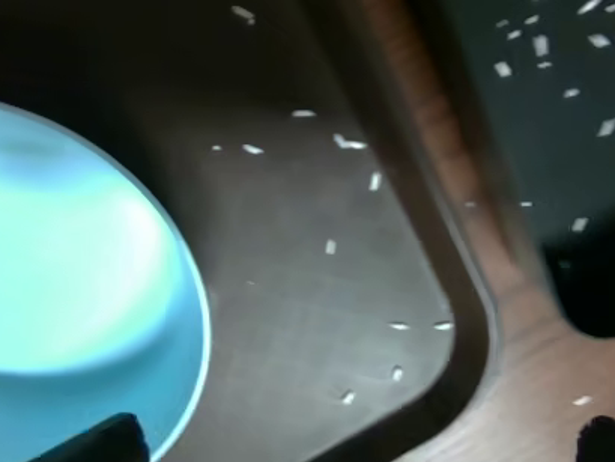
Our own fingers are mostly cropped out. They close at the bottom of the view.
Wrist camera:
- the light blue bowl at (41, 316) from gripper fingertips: 5.3 inches
